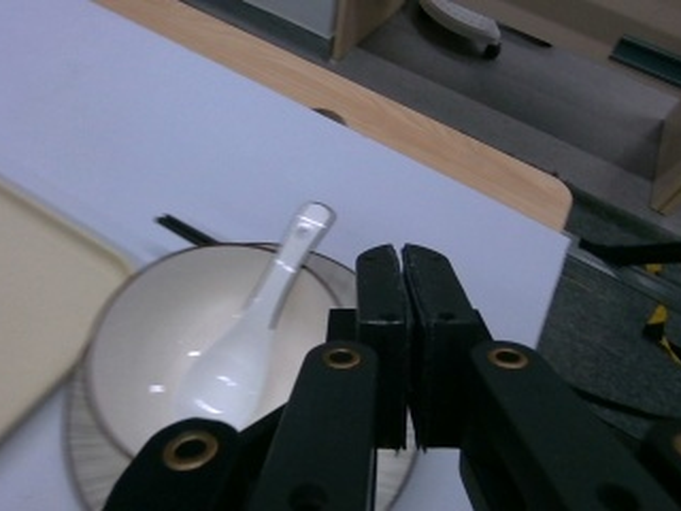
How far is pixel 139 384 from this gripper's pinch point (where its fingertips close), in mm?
147

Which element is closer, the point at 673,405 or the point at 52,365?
the point at 52,365

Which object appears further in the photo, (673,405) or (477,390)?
(673,405)

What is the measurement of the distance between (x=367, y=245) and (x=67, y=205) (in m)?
0.212

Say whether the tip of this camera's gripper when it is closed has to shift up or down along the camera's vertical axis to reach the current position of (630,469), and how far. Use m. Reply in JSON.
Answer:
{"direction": "down", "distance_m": 0.017}

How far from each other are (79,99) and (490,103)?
1.445m

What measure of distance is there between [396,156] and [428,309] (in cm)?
33.6

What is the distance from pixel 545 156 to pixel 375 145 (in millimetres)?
1231

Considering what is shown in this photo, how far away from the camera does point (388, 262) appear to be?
0.358ft

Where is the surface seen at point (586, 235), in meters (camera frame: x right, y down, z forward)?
(0.695, -0.057, 1.274)

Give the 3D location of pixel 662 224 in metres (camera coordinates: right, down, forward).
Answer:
(0.968, -0.093, 1.340)

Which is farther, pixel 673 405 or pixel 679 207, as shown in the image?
pixel 679 207

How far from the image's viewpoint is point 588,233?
1280 mm

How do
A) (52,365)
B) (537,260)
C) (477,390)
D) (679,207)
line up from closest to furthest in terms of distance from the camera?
(477,390) → (52,365) → (537,260) → (679,207)

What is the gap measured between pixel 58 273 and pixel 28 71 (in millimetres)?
226

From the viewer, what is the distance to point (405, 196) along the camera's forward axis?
375mm

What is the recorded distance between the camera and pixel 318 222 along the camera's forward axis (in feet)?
0.777

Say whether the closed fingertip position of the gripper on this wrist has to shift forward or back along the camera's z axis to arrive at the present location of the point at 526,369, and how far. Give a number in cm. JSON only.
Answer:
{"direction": "back", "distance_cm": 4.5}

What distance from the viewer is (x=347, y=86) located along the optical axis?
0.490 metres

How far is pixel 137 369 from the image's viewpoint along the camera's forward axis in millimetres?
210

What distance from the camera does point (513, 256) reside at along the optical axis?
0.352 metres

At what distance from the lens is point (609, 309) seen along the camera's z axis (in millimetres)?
1159

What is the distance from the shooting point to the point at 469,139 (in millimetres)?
465

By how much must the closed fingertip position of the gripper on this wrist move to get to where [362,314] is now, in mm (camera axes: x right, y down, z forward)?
(-9, 4, -29)

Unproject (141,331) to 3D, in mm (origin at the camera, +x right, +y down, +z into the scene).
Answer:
(-94, 36, 222)

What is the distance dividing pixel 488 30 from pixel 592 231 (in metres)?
0.811

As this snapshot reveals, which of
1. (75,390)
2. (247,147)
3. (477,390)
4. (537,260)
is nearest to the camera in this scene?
(477,390)
